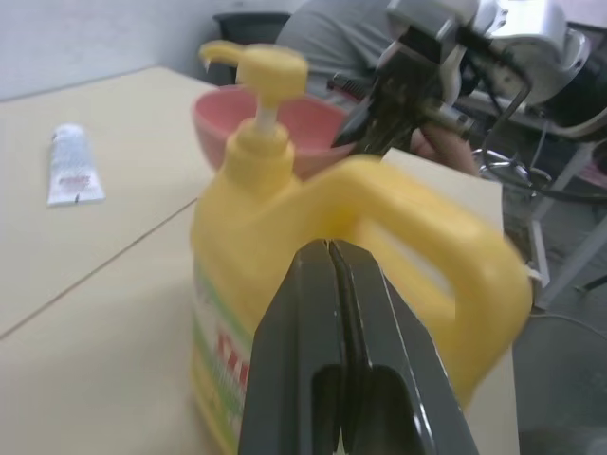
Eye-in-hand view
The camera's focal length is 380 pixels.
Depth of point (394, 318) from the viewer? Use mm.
65 mm.
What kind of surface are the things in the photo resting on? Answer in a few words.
A pale, light-coloured tabletop.
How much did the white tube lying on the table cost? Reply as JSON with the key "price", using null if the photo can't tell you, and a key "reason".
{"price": null, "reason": "The photo does not show what the tube cost."}
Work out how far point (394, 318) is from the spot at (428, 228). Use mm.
44 mm.
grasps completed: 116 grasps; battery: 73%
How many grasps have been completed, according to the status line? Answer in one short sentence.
116 grasps have been completed.
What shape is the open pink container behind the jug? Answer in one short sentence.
It is round, like a bowl.
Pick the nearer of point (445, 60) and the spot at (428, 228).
The spot at (428, 228).
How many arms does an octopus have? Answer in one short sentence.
An octopus has eight arms.
